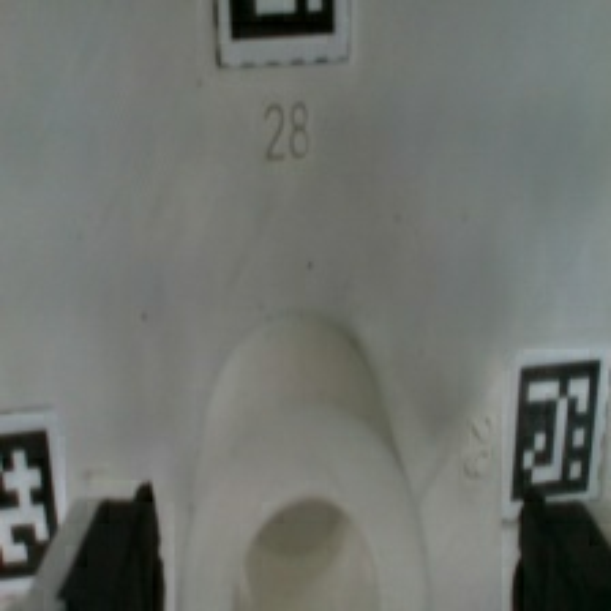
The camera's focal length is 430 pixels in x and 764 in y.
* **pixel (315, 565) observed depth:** 10.3 centimetres
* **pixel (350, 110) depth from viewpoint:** 8.7 centimetres
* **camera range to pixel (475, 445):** 10.2 centimetres
